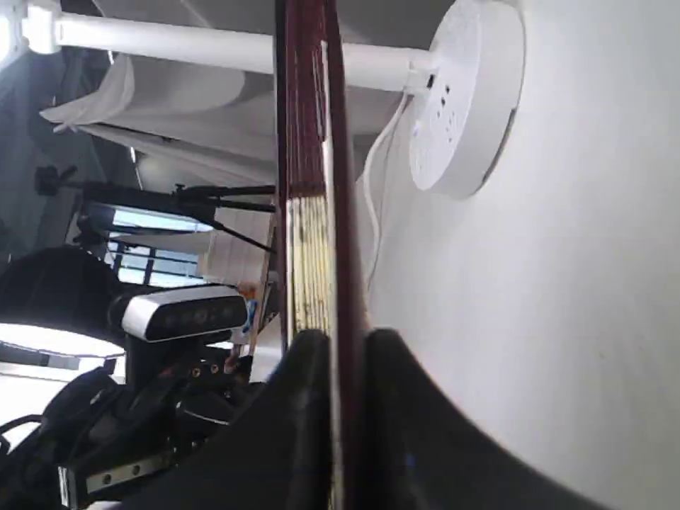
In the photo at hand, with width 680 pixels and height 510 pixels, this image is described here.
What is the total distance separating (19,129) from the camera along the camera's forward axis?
5892 millimetres

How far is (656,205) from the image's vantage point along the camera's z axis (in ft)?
0.857

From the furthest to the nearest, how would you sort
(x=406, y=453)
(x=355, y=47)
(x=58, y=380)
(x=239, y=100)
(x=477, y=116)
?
(x=58, y=380)
(x=239, y=100)
(x=355, y=47)
(x=477, y=116)
(x=406, y=453)

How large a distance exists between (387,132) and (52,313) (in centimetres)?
327.0

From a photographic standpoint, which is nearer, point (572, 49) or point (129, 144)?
point (572, 49)

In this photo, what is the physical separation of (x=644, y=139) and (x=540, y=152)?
103 millimetres

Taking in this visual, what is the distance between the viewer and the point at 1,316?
3.580 meters

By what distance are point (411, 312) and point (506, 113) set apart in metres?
0.223

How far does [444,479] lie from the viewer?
6.9cm

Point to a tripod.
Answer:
(170, 200)

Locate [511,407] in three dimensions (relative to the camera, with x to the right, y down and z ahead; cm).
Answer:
(9.7, 8.6, 37.0)

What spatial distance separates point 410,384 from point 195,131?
2.750m

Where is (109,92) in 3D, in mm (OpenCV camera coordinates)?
(-916, -646, 2547)

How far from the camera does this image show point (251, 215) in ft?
9.211

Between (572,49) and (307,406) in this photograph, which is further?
(572,49)

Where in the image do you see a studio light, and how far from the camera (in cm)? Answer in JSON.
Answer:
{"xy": [46, 312], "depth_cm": 358.1}

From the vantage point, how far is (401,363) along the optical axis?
0.101m

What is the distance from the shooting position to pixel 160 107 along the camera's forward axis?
8.403 feet

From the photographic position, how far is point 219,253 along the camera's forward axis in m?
3.207
